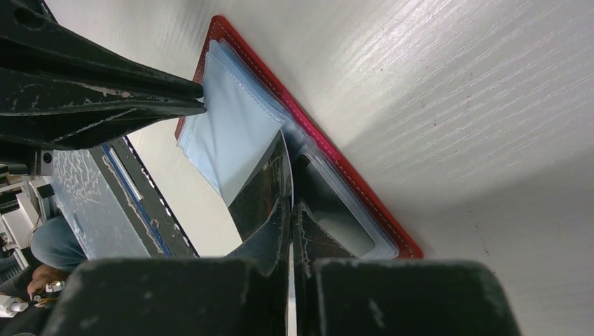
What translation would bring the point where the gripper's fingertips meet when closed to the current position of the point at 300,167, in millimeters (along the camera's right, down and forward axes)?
(4, -18, 3)

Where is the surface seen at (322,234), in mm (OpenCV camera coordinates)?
(9, 21, 97)

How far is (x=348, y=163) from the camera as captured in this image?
13.9cm

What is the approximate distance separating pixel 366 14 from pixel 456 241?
0.094 m

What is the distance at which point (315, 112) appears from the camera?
0.464ft

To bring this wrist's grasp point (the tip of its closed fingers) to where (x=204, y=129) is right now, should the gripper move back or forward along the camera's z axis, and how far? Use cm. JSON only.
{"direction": "forward", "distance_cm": 4.5}

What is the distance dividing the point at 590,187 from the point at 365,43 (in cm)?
8.4

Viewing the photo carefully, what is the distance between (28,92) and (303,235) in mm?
124

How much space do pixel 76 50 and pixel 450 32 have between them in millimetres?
152

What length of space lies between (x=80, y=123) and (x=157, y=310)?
0.545 ft

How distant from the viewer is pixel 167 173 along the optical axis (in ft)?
0.882

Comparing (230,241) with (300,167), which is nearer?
(300,167)

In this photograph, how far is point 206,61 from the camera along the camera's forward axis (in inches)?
6.69

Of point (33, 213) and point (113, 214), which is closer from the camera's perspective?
point (113, 214)

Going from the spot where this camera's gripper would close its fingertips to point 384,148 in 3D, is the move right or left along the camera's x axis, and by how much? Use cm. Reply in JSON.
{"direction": "right", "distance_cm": 3.8}

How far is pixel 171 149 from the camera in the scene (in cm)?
24.8

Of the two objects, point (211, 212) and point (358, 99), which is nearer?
point (358, 99)

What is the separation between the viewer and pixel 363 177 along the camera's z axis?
0.136 metres

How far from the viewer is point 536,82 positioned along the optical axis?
0.286 ft

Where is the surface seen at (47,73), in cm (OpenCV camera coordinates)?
(-10.9, -4.3, 13.3)

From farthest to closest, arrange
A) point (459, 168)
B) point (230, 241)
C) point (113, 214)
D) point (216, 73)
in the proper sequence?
point (113, 214) > point (230, 241) > point (216, 73) > point (459, 168)

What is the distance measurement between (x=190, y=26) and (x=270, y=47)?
0.065 m

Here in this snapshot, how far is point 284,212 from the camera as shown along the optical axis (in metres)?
0.119

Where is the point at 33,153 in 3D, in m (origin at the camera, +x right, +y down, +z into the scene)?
(-0.143, -0.009, 0.164)

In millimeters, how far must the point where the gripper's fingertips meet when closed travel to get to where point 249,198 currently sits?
46

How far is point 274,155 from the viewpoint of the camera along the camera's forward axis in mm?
159

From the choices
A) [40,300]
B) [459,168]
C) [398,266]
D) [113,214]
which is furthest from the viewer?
[40,300]
